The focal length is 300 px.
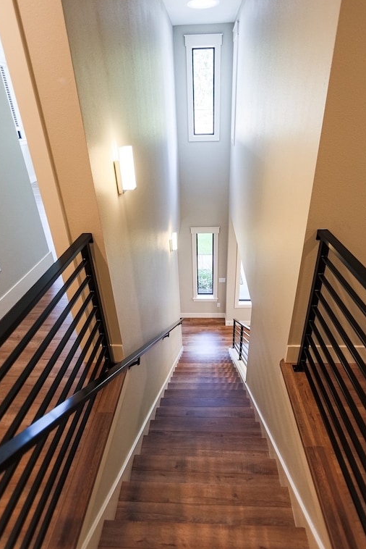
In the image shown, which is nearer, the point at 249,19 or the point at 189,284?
the point at 249,19

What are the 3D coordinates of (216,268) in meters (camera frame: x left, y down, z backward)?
(-0.77, -0.17, -6.79)

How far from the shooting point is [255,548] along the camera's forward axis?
5.05ft

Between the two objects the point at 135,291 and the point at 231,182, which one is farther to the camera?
the point at 231,182

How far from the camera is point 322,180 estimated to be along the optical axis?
1.28 metres

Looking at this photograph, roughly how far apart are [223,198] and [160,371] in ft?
12.1

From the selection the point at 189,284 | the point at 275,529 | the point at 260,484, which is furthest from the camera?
the point at 189,284

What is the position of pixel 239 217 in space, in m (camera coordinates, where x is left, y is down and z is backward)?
(-0.82, -0.84, -4.29)

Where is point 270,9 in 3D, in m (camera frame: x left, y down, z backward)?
(-0.61, -1.83, -1.91)

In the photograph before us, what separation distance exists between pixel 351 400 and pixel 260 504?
3.49 feet

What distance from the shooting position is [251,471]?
2069 mm

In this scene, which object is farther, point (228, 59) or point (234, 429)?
point (228, 59)

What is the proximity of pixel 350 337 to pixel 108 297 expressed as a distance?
143 cm

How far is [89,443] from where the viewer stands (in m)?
1.55

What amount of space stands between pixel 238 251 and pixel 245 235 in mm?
2497

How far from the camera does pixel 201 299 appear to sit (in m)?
7.14

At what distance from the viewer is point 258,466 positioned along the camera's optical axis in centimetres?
210

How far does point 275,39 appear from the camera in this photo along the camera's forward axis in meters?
1.82

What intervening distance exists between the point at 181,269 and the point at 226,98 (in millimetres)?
3563

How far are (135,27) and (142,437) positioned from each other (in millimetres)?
3101

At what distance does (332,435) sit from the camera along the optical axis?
1.38m

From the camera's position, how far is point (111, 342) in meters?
1.90

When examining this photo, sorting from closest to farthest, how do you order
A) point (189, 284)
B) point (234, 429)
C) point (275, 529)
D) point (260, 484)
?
point (275, 529) → point (260, 484) → point (234, 429) → point (189, 284)
